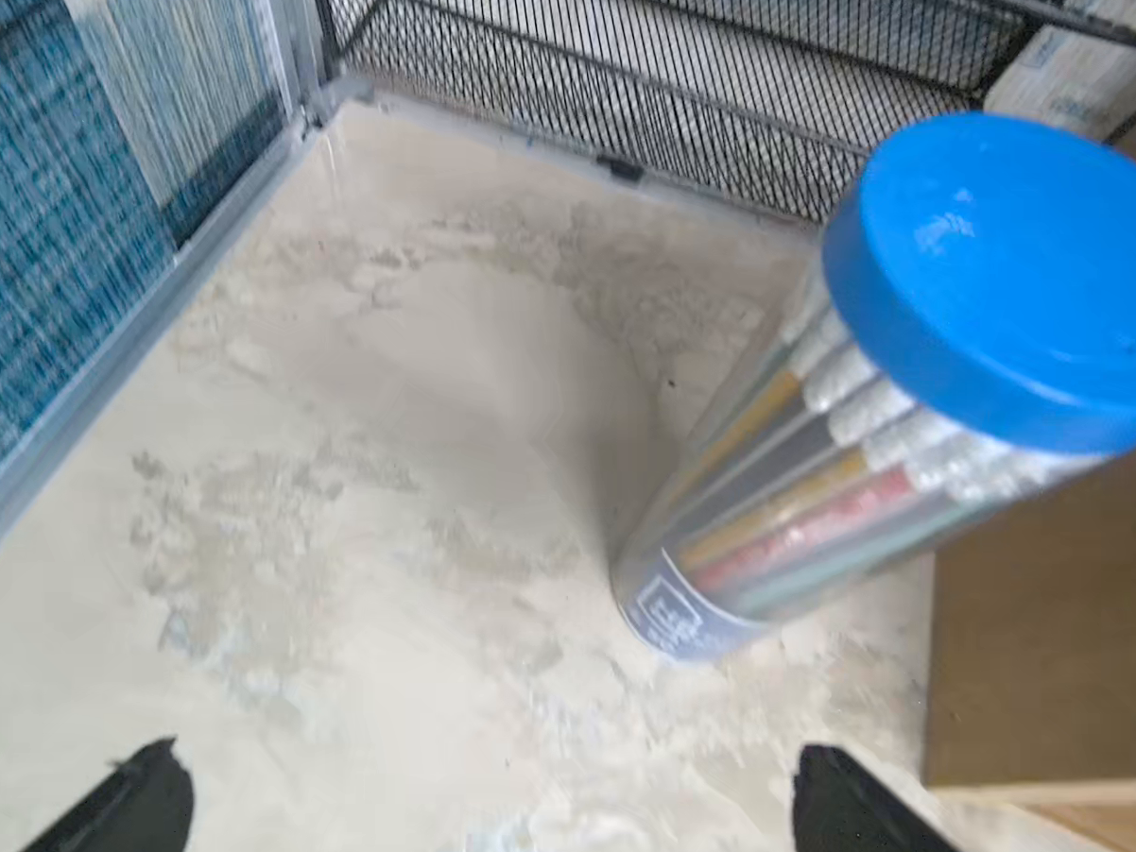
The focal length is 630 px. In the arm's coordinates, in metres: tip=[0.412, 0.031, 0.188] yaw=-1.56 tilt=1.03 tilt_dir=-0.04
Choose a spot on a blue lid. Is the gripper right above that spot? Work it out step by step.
Blue lid: pixel (1033, 281)
Where the gripper would land: (457, 819)
Gap right in the image ≈ 0.092 m
Gap up in the image ≈ 0.070 m
Image right, in the arm's axes = (cos(yaw), sin(yaw)) = (cos(-1.56), sin(-1.56)) = (0.011, -1.000)
Image up, in the arm's axes = (-sin(yaw), cos(yaw)) = (1.000, 0.011)
Move = gap right * image right + gap up * image up = 0.092 * (0.011, -1.000) + 0.070 * (1.000, 0.011) = (0.071, -0.091) m
Goal = tip + move = (0.412, 0.031) + (0.071, -0.091) = (0.483, -0.060) m
Length of the move = sqrt(0.071^2 + (-0.091)^2) = 0.115 m
Lined up (within 0.02 m)? 0.115 >= 0.02, so no
